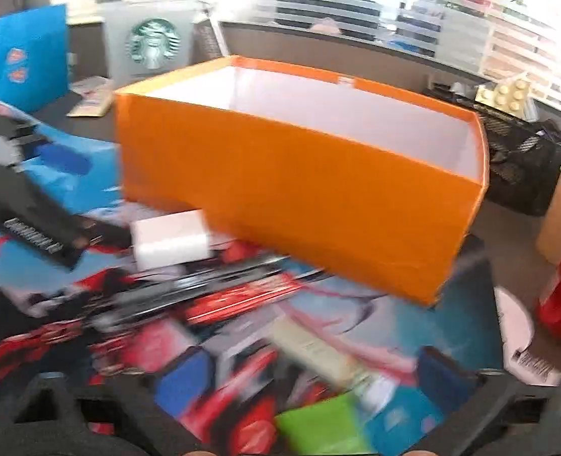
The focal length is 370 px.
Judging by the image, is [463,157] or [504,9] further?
[504,9]

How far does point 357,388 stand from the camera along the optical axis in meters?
0.193

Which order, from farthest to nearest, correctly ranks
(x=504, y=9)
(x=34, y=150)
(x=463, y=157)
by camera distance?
(x=504, y=9)
(x=463, y=157)
(x=34, y=150)

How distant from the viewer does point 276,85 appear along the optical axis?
1.357 feet

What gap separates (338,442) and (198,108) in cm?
22.0

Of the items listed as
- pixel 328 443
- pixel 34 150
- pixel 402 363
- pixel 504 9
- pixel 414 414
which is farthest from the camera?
pixel 504 9

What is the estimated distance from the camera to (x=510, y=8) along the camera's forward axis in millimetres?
369

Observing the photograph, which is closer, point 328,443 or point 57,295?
point 328,443

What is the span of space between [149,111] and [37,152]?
9.6 cm

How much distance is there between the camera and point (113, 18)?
0.410 m

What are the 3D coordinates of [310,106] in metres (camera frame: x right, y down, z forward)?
(0.032, -0.138, 0.410)

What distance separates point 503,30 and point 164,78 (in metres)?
0.429

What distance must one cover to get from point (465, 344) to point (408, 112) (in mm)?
245

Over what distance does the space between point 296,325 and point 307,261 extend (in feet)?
0.185

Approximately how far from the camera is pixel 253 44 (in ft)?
1.817

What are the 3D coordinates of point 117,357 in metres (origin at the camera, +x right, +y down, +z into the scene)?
(-0.096, 0.073, 0.195)

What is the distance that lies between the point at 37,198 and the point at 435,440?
0.228m

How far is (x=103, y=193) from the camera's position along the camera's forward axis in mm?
335

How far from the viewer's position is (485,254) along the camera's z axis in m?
0.311

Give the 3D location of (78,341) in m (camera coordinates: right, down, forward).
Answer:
(-0.125, 0.066, 0.199)

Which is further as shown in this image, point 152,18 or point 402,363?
point 152,18

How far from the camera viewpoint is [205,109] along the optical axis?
0.799 feet

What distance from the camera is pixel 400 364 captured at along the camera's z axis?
20.7 cm
